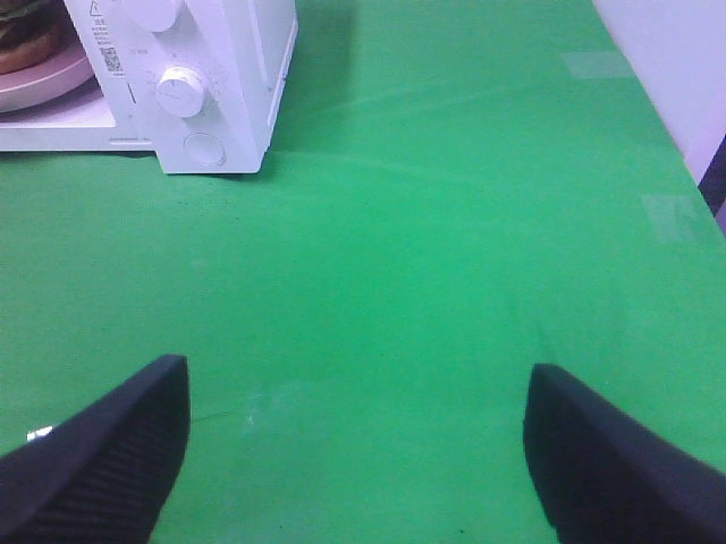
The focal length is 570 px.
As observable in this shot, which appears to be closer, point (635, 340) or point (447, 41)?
point (635, 340)

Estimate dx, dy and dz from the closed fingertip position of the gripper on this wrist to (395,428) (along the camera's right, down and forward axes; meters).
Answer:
(0.021, 0.087, 0.261)

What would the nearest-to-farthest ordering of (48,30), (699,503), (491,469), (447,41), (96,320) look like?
(699,503) → (491,469) → (96,320) → (48,30) → (447,41)

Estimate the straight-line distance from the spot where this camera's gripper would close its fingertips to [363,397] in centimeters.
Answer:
28.4

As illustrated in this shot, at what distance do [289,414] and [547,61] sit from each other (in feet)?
1.66

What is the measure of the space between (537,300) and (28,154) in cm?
50.6

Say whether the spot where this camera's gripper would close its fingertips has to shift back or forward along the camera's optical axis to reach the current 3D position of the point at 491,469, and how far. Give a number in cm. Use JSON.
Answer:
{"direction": "forward", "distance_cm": 24.1}

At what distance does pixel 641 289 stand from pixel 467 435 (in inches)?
7.46

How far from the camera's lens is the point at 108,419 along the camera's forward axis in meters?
0.09

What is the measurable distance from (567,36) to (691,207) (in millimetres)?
297

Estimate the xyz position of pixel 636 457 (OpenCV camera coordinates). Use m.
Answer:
(0.039, 0.029, 0.082)

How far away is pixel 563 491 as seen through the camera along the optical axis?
10.2 centimetres

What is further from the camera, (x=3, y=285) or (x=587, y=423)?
(x=3, y=285)

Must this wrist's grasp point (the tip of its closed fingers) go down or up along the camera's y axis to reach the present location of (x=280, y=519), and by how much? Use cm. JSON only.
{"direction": "down", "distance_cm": 13.1}

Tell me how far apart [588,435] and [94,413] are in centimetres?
7.9

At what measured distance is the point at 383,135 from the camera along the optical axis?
1.913 feet

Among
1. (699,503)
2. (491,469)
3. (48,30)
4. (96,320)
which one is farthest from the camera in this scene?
(48,30)

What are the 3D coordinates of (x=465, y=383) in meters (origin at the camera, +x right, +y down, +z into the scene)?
(0.072, 0.093, 0.401)

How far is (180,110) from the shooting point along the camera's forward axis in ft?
1.50

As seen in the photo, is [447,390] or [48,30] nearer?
[447,390]

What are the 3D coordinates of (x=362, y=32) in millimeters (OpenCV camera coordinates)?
(-1, -276, 716)

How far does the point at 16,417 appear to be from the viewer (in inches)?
15.45

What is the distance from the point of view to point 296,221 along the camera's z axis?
50.5cm

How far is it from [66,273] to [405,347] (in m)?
0.29

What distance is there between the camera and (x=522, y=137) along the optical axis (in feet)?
1.89

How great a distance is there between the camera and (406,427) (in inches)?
14.99

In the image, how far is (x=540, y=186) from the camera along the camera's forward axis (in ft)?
1.74
